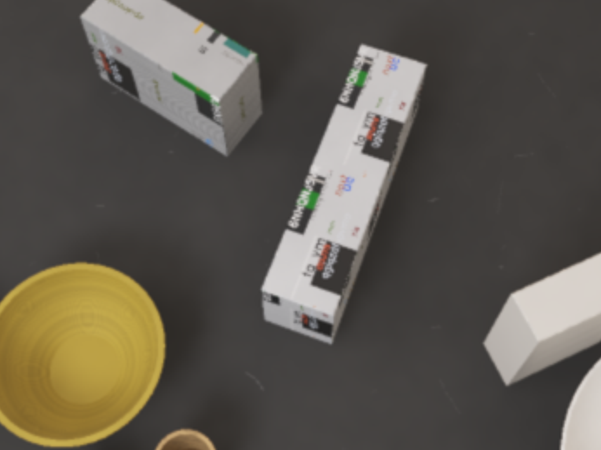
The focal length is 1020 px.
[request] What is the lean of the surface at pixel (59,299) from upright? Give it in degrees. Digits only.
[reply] 37
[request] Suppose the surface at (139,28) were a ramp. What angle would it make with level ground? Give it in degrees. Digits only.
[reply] 0
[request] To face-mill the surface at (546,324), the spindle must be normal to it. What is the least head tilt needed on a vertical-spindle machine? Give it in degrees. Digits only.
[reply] 1
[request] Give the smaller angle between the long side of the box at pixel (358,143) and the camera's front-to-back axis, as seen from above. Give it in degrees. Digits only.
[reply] 21
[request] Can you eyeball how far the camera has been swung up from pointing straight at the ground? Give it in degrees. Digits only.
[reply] 22
